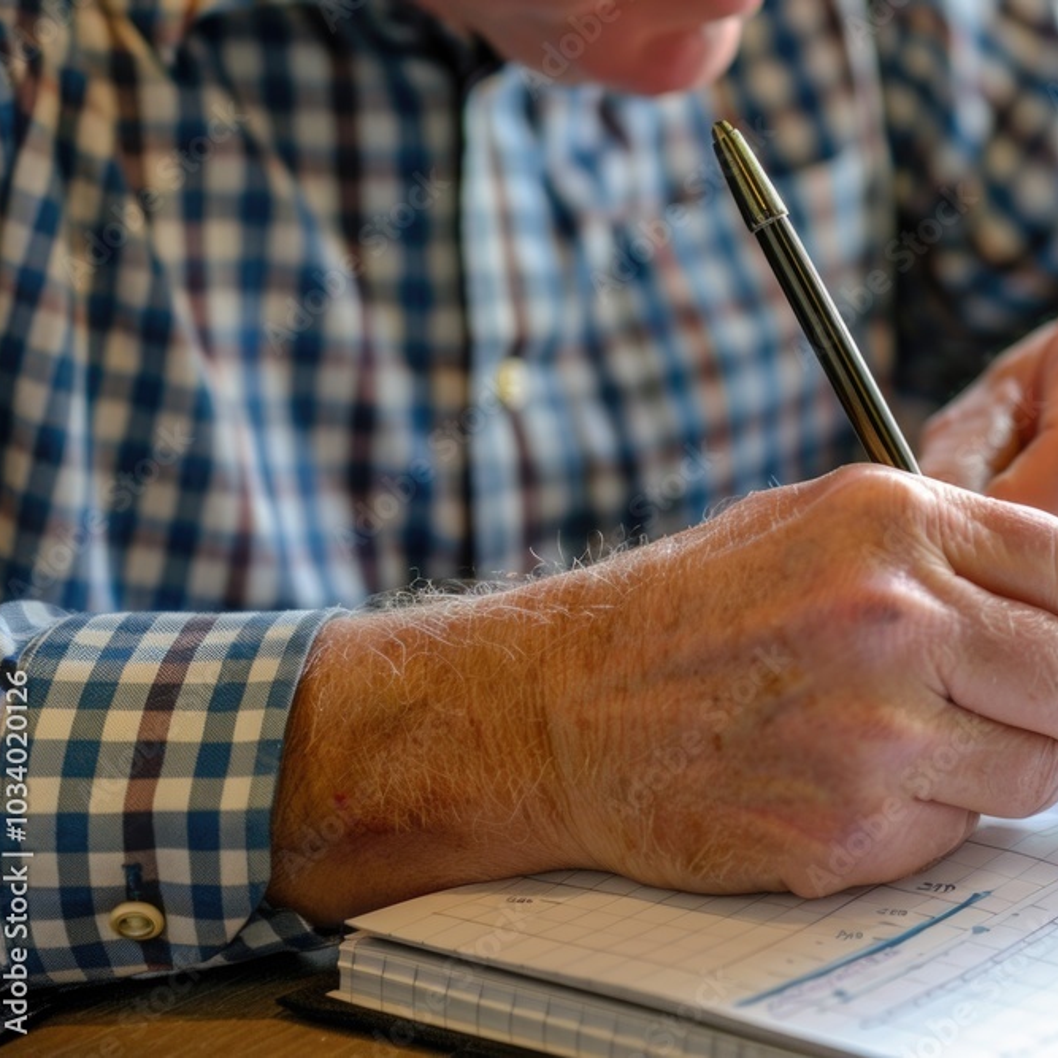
How big is the depth gap between the spot at (0, 525) and the spot at (1033, 670)? [cm] Roughly is fine. Use a full sentence.
The front-to-back separation from the spot at (1033, 670) back to the spot at (0, 525) is 18 centimeters.
please estimate depth for the pen
[cm] Roughly is fine. Use a full sentence.
From where the picture was taken, the pen is about 50 centimeters away.
The spot at (92, 124) — depth? [cm] Roughly is fine. Use a full sentence.
The spot at (92, 124) appears at a camera distance of 64 centimeters.
Along the viewing direction, how far away is the spot at (749, 770)? [cm] Roughly is fine. Use a full sentence.
Seen from the camera, the spot at (749, 770) lies at a depth of 45 centimeters.
